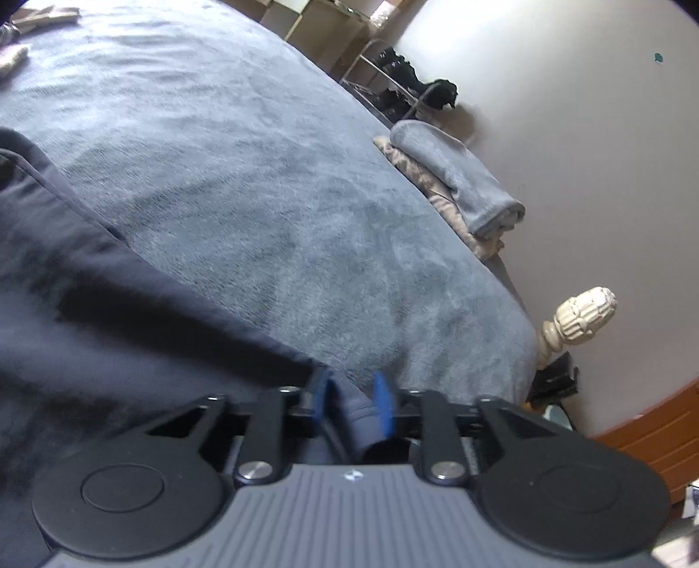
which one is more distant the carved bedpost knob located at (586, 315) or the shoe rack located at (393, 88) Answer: the shoe rack
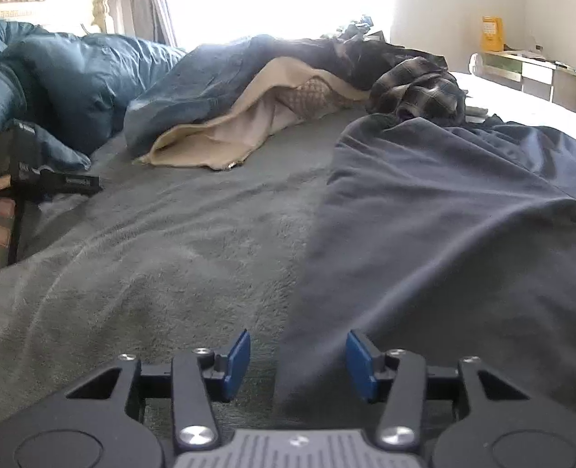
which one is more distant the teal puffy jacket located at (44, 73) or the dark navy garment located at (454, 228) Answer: the teal puffy jacket
